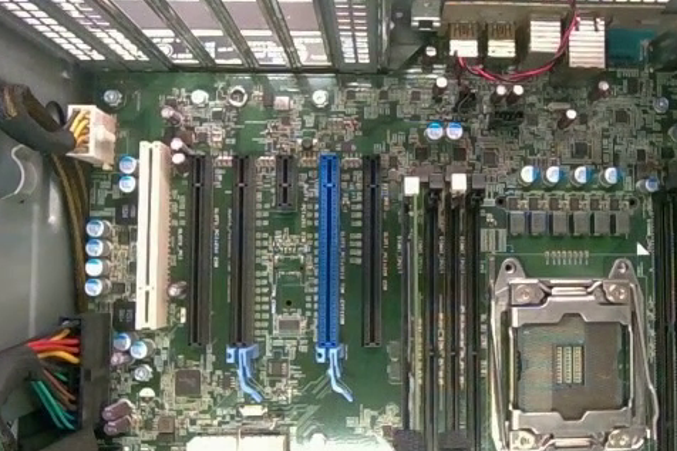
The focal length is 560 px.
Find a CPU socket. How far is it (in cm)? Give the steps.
Position in the image: (572, 390)
Edge pixels: (489, 364), (646, 364)
Apparent span = 646 − 489 = 157 px
True span ≈ 7.9 cm
Depth = focal length × true span / apparent span = 560 × 7.9 / 157 = 28.2 cm
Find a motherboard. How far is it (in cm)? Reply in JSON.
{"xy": [344, 262], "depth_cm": 27.4}
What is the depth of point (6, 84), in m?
0.214
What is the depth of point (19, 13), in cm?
21.1
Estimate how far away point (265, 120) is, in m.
0.276
